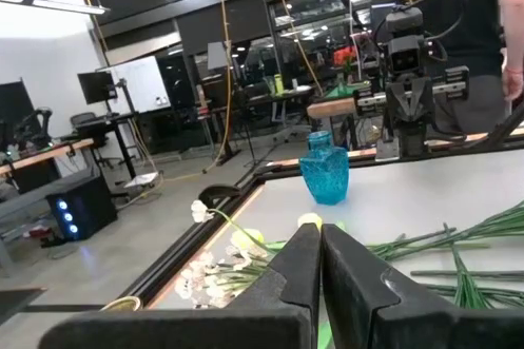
Edge to edge, how wide is the blue vase @ x=324, y=163? Roughly is fine. Tell me briefly. Answer: Just about 85mm.
what length is the blue vase @ x=324, y=163
Roughly is fine. Tell me briefly. Answer: around 131mm
